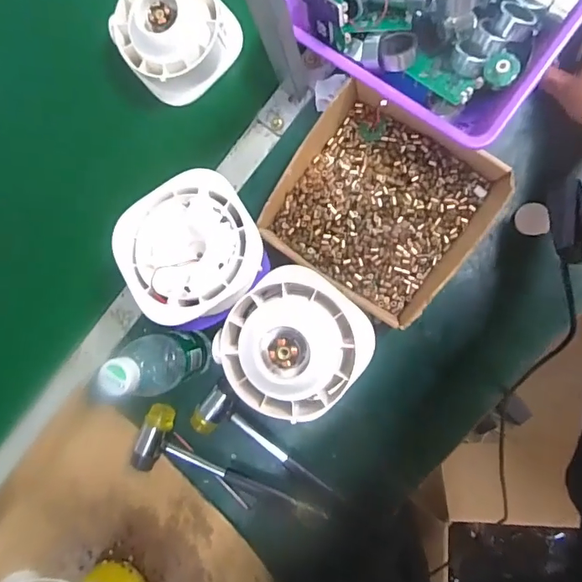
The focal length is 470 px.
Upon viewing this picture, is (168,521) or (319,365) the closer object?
(319,365)

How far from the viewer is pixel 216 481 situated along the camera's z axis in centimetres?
59.9

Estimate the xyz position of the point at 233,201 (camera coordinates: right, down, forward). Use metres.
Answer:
(-0.057, -0.089, 0.466)

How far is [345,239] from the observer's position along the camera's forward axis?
20.76 inches

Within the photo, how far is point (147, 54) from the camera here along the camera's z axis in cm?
55.3

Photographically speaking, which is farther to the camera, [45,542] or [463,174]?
[45,542]

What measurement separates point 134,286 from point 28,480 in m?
0.377

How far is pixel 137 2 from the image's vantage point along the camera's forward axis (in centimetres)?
55.4

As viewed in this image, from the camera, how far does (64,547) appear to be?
629 mm

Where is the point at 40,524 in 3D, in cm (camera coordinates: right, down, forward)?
(-34.1, 31.8, 63.6)

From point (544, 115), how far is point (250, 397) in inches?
17.46

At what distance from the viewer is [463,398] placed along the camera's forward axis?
54.9cm

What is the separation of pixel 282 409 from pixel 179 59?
16.35 inches

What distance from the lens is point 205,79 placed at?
0.587 meters

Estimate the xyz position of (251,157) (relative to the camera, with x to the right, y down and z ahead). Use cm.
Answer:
(-5.0, -16.6, 58.1)

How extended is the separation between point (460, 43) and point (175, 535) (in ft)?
2.162

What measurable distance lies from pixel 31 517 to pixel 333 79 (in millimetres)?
698

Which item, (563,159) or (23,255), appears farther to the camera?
(23,255)

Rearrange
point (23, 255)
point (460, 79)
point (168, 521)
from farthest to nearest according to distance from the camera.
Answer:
point (23, 255)
point (168, 521)
point (460, 79)

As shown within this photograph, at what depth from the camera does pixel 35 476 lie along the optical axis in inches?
25.21

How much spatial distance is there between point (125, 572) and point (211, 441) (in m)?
0.202

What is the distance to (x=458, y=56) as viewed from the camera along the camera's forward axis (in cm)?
47.5

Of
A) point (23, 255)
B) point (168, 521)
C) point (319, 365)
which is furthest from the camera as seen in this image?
point (23, 255)
